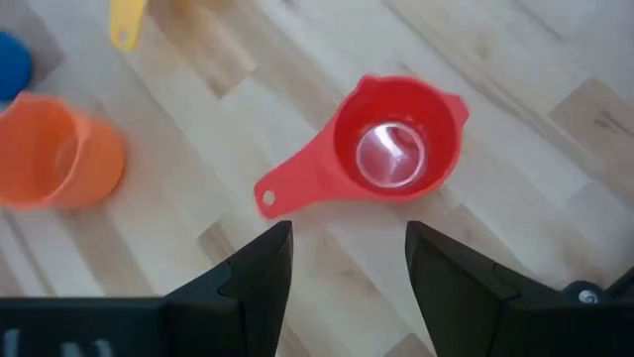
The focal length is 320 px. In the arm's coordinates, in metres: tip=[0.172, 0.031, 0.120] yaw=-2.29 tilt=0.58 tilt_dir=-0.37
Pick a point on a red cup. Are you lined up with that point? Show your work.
Red cup: pixel (396, 149)
Where the gripper would land: (374, 238)
Error right in the picture: about 0.018 m
Error up in the picture: about 0.066 m
Picture right, in the arm's axes = (cos(yaw), sin(yaw)) = (cos(-2.29), sin(-2.29)) = (-0.659, -0.752)
Picture up, in the arm's axes = (-sin(yaw), cos(yaw)) = (0.752, -0.659)
Move = error right * picture right + error up * picture up = 0.018 * (-0.659, -0.752) + 0.066 * (0.752, -0.659) = (0.038, -0.057) m
New position = tip + move = (0.172, 0.031) + (0.038, -0.057) = (0.210, -0.026) m
Distance to move = sqrt(0.038^2 + (-0.057)^2) = 0.069 m
Lined up (within 0.02 m)? 0.069 >= 0.02, so no
